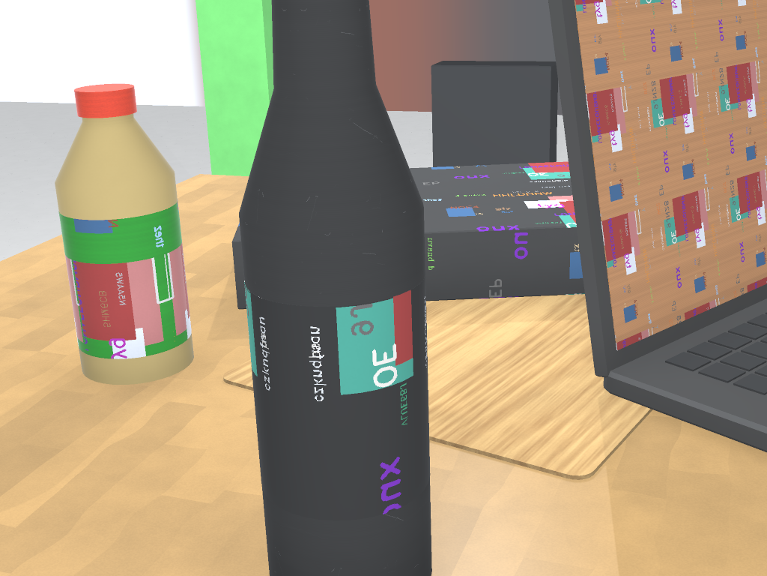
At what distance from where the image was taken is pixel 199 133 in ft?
16.193

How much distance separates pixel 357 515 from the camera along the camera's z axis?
1.085ft

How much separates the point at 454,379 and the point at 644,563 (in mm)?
173

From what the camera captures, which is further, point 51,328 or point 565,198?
point 565,198

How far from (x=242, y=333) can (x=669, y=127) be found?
270 millimetres

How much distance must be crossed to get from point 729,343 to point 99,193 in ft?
1.088

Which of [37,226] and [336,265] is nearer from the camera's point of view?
[336,265]

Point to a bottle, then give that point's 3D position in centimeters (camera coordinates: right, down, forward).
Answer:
[123, 244], at (-13.3, -2.2, 51.2)

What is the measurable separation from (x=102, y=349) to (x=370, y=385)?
259 millimetres

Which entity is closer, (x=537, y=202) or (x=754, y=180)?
(x=754, y=180)

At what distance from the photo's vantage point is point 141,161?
1.682ft

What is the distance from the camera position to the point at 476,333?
583mm

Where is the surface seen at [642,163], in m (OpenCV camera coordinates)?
(0.130, -0.062, 0.506)

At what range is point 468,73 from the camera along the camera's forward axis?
368.4 centimetres

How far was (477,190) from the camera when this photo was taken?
0.718m

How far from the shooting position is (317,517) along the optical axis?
0.332 meters

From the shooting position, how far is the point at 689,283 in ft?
1.760

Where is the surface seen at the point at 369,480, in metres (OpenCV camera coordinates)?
(-0.005, 0.063, 0.327)
